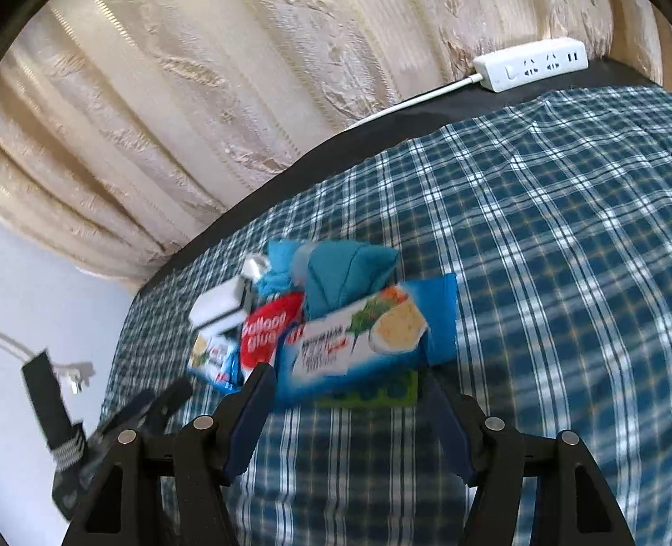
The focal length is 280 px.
Prompt: Which is the more faraway one, the spot at pixel 250,100 or the spot at pixel 541,125?
Response: The more distant is the spot at pixel 250,100.

Prompt: Which of the spot at pixel 421,348 or the spot at pixel 466,145 is the shorter distance from the camera?
Response: I'd say the spot at pixel 421,348.

Prompt: Give me the range from the camera to the spot at pixel 226,263. Use centimetres.
Response: Somewhere near 34.6 centimeters.

Prompt: Give me the depth of the spot at pixel 435,455. Use centimetres.
Response: Somewhere near 10.6 centimeters.

